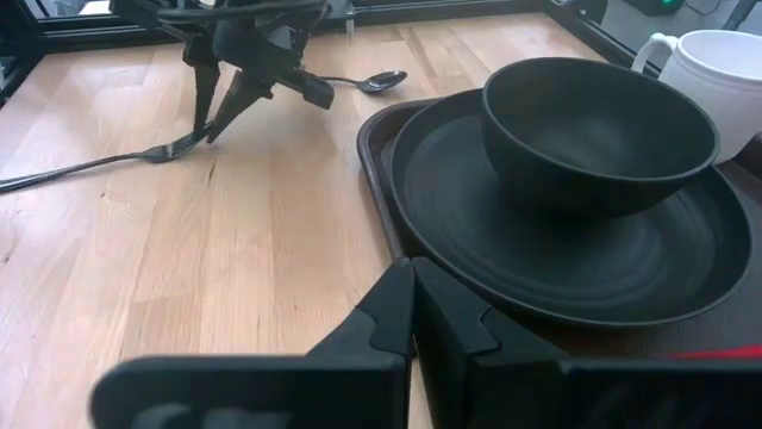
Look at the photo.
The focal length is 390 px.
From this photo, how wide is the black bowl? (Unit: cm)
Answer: 14.3
